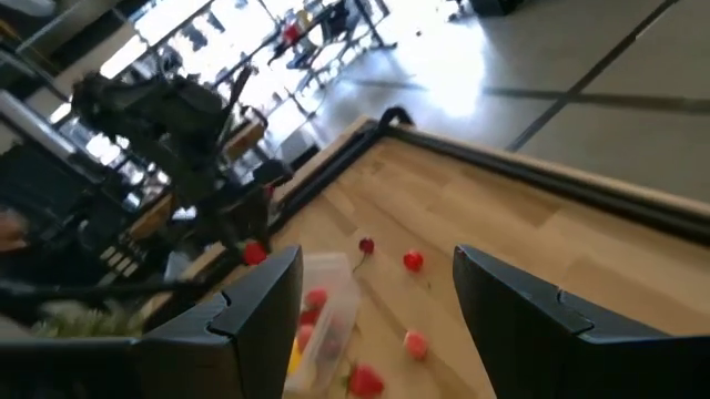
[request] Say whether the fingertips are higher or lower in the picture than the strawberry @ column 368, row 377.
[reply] higher
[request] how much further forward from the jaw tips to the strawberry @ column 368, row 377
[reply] ~184 millimeters
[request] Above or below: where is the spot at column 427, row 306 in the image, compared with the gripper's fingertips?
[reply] below
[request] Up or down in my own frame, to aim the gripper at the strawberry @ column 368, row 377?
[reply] down
